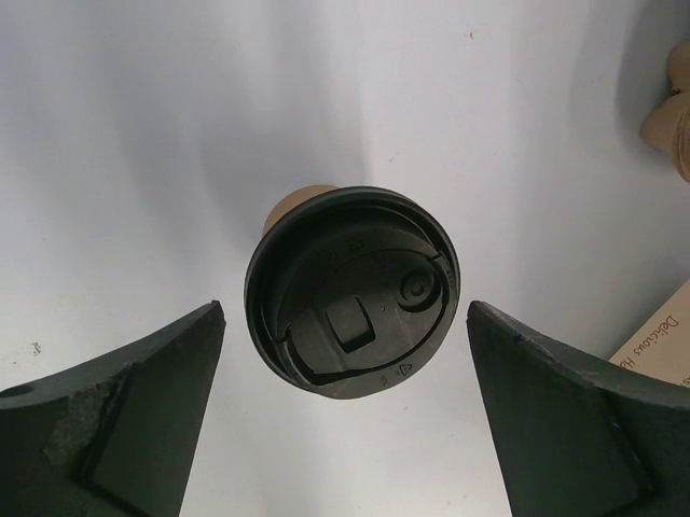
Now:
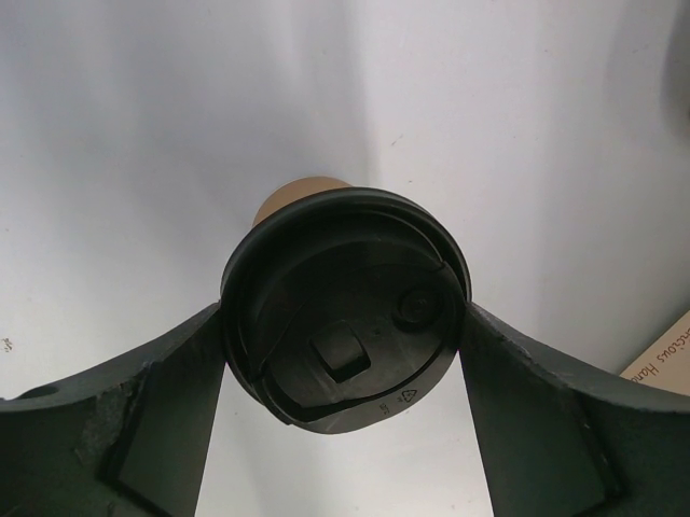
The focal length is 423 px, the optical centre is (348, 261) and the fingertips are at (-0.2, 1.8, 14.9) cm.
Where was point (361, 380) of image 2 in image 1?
[366, 352]
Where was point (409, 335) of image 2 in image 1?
[409, 314]
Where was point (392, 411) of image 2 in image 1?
[390, 383]
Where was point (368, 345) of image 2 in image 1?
[374, 320]
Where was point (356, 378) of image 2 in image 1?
[362, 350]
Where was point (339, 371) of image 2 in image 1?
[347, 343]
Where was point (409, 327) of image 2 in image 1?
[409, 307]
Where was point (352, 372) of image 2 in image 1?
[358, 345]
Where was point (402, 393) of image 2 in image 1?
[400, 367]
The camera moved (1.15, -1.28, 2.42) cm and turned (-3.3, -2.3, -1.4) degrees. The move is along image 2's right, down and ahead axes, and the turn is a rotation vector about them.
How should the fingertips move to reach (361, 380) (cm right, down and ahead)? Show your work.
Same point in image 1: (366, 352)
Lens distortion: small
Without the rotation = (366, 352) rotated by (3.3, 2.3, 1.4) degrees = (381, 328)
Parallax in y = 328 - 380 = -52 px
Pixels from centre = 328 - 261 = 67 px
Depth = (focal length * move down - pixels from centre * move ahead) / parallax = (423 * (-1.28) - 67 * 2.42) / (-52) = (-541.44 - 162.14) / (-52) = -703.58 / (-52) = 13.5 cm
Right of the camera = (x - centre x) * depth / focal length = (361 - 348) * 13.5 / 423 = 0.4 cm
Down from the camera = (y - centre y) * depth / focal length = (380 - 261) * 13.5 / 423 = 3.8 cm
Offset = (right, down, depth) - fingertips = (0.4, 3.8, 13.5) - (-0.2, 1.8, 14.9) = (0.6, 2.0, -1.4) cm
Between the fingers? yes
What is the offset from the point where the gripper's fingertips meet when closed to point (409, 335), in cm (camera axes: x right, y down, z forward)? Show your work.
Same point in image 1: (409, 314)
Lens distortion: small
Without the rotation = (409, 314) rotated by (3.3, 2.3, 1.4) degrees = (425, 291)
Parallax in y = 291 - 335 = -44 px
Pixels from centre = 291 - 261 = 30 px
Depth = (focal length * move down - pixels from centre * move ahead) / parallax = (423 * (-1.28) - 30 * 2.42) / (-44) = (-541.44 - 72.6) / (-44) = -614.04 / (-44) = 14.0 cm
Right of the camera = (x - centre x) * depth / focal length = (409 - 348) * 14.0 / 423 = 2.0 cm
Down from the camera = (y - centre y) * depth / focal length = (335 - 261) * 14.0 / 423 = 2.4 cm
Offset = (right, down, depth) - fingertips = (2.0, 2.4, 14.0) - (-0.2, 1.8, 14.9) = (2.2, 0.6, -0.9) cm
Between the fingers? maybe
